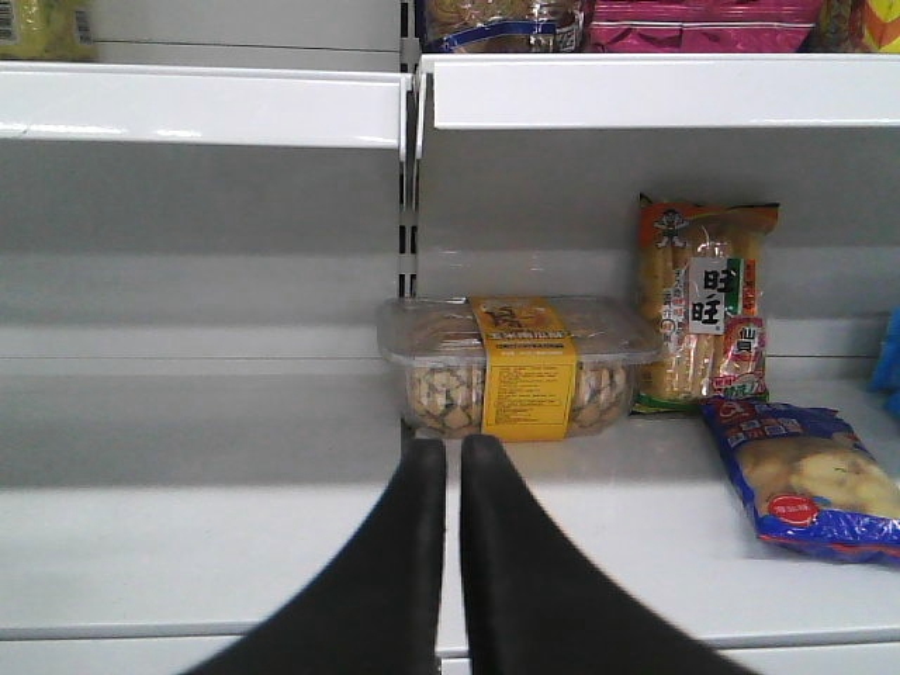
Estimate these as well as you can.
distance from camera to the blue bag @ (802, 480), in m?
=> About 0.490 m
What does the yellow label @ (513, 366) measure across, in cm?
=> About 7.3 cm
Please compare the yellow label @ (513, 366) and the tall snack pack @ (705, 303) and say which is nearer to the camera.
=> The yellow label
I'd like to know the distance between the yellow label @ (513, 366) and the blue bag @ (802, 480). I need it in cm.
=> About 21.7 cm
